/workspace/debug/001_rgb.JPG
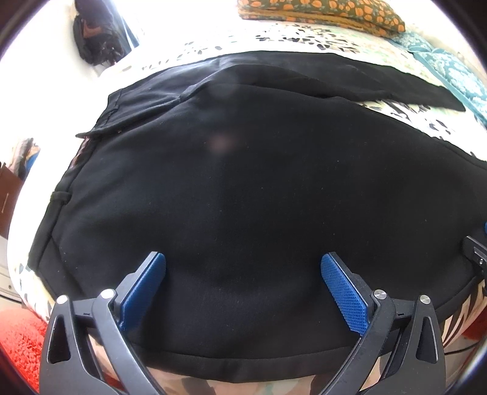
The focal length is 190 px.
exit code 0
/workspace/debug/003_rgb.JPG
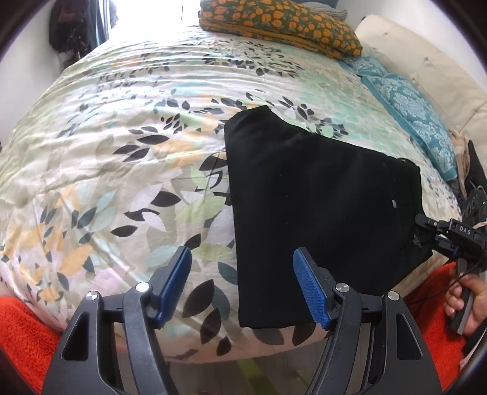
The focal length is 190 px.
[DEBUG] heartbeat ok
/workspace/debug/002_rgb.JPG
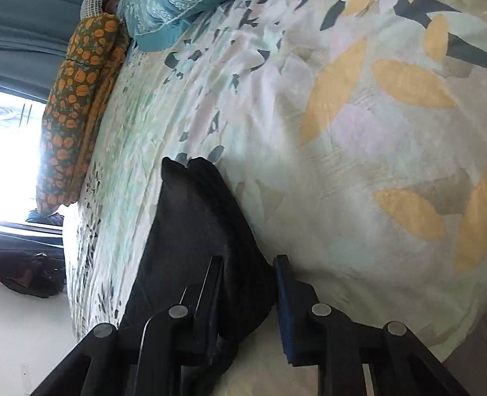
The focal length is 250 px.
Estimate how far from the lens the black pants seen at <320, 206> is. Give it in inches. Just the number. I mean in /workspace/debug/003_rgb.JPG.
7.1
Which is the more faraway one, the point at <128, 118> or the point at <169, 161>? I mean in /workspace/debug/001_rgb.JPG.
point at <128, 118>
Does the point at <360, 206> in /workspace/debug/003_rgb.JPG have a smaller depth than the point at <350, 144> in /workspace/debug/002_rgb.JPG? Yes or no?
No.
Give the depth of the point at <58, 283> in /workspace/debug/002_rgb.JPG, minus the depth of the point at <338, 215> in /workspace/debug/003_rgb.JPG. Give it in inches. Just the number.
78.9
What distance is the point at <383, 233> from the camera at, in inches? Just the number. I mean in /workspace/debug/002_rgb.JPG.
2.9
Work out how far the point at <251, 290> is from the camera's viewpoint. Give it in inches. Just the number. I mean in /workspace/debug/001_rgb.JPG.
3.6
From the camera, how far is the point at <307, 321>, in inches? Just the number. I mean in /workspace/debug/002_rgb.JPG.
2.8
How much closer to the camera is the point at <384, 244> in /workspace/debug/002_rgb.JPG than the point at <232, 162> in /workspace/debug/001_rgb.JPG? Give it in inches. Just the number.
1.7
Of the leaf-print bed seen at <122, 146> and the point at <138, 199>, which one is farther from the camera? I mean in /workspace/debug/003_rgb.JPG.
leaf-print bed seen at <122, 146>
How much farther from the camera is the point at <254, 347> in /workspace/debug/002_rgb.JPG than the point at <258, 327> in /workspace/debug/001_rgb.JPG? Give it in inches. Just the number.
1.2
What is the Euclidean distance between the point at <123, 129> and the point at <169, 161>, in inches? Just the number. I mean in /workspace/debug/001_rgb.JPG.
3.6
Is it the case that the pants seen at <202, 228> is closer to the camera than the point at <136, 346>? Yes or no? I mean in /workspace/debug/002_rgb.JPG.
No.
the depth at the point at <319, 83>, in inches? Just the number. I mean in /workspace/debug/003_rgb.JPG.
19.7
